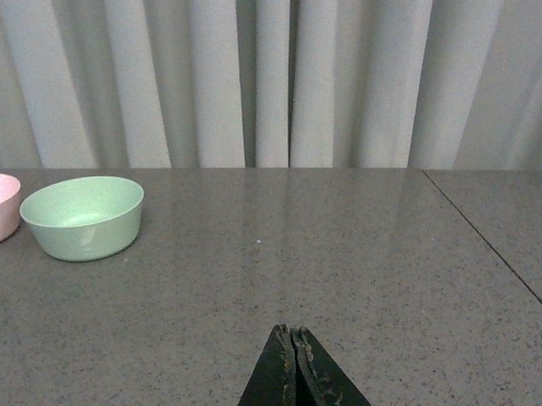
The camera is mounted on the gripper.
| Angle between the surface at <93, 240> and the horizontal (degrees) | 74 |
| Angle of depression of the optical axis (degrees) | 25 |
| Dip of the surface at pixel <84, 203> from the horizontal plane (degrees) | 69 |
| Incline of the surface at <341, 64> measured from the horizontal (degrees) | 90 |
